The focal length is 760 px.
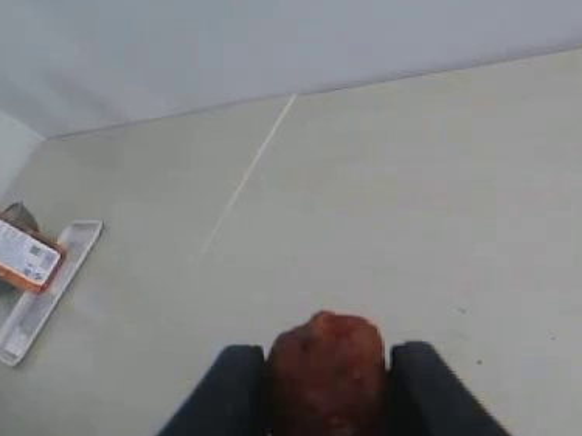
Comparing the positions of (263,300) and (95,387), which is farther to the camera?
(95,387)

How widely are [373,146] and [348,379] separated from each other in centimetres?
64.3

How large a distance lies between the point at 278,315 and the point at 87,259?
606 mm

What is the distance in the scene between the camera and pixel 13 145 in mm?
2078

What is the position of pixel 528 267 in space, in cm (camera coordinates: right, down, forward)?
(15.6, 3.3, 49.8)

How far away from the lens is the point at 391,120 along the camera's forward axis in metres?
0.743

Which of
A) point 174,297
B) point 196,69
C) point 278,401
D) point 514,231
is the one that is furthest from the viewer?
point 196,69

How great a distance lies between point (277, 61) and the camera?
0.900m

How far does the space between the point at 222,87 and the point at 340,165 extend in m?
0.358

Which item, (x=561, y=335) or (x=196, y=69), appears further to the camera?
(x=196, y=69)

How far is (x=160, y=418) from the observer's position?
2.526ft

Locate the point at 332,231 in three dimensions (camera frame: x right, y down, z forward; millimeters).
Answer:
(39, 13, 711)

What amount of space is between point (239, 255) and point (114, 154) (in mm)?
705

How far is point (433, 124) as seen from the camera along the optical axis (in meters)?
0.680

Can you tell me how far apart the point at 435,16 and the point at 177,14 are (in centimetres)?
39.0

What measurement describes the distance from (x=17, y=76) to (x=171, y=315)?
0.963 meters

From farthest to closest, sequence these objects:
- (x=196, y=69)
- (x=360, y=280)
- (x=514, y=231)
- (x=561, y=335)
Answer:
(x=196, y=69)
(x=360, y=280)
(x=514, y=231)
(x=561, y=335)

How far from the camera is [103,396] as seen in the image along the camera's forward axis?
2.952 ft

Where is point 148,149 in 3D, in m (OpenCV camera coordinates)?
(-0.243, -0.117, 1.312)

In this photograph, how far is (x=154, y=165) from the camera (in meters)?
1.242

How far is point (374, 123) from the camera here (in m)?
0.763

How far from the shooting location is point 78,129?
5.838ft

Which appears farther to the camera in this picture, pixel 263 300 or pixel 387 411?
pixel 263 300
